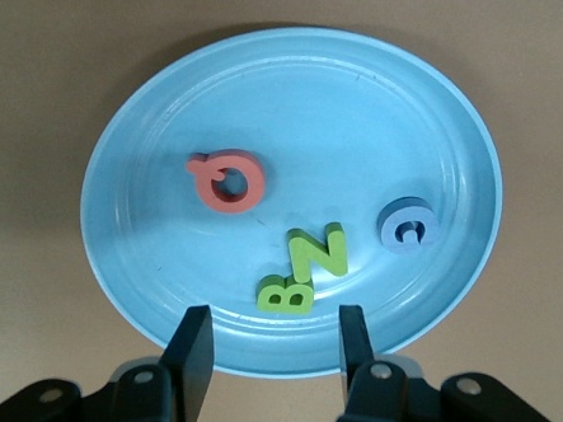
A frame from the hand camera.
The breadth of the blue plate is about eight inches.
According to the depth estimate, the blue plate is nine inches from the camera.
